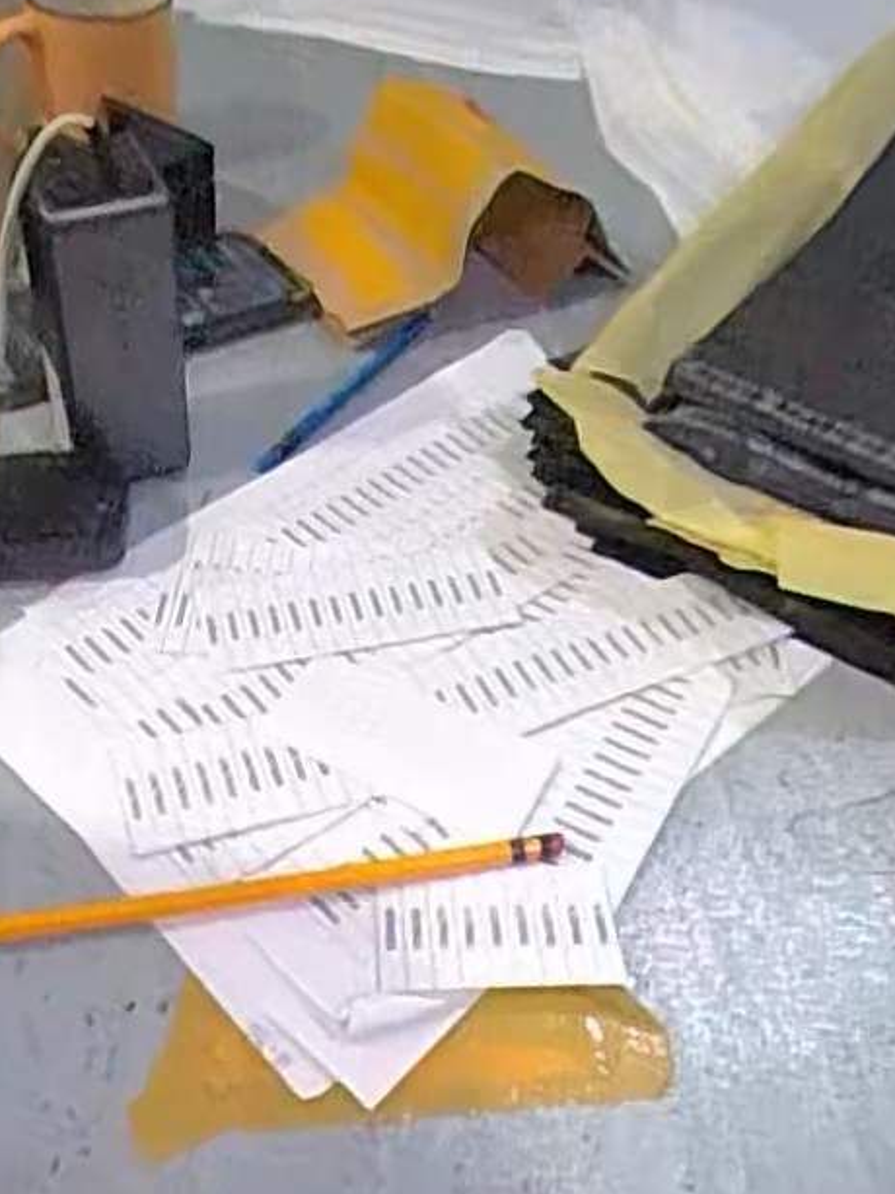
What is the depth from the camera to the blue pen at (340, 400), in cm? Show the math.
Edges: (262, 473), (428, 310)
Actual span parallel to the image plane: about 10.7 cm
Span in the image = sqrt((428 - 262)^2 + (473 - 310)^2) = 233 px
Focal length: about 1250 px
Depth = focal length * actual span / span in the image = 1250 * 10.7 / 233 = 57.4 cm
